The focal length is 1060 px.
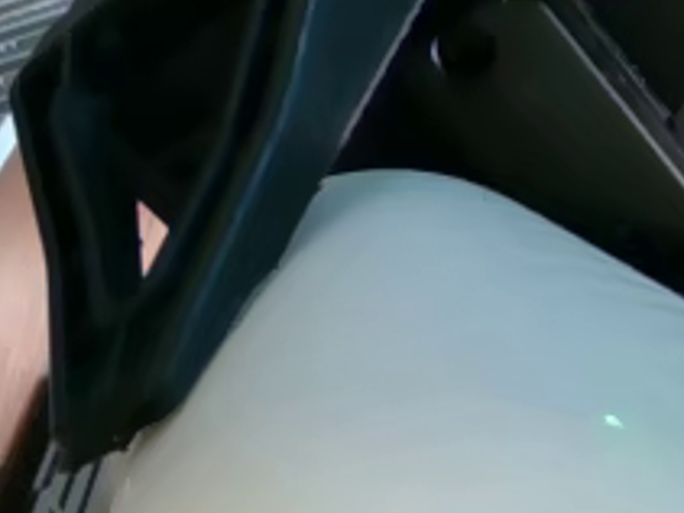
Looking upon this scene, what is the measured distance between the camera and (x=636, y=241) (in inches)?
6.40

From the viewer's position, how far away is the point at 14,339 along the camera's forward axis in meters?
0.60

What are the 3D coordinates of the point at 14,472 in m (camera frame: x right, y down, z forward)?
(-0.184, 0.123, 0.573)

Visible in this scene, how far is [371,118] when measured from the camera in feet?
0.52

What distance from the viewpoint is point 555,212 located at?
160 millimetres

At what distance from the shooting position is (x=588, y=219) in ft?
0.53

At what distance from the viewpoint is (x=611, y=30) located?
16.0cm

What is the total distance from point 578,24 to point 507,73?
0.01 metres

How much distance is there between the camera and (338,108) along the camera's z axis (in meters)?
0.12

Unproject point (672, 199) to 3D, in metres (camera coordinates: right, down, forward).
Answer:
(0.043, -0.008, 0.159)

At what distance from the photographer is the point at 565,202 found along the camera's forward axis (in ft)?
0.52

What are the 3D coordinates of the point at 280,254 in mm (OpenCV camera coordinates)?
(-7, 0, 115)

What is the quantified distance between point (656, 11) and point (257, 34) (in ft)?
0.21

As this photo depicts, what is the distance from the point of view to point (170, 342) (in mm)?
104
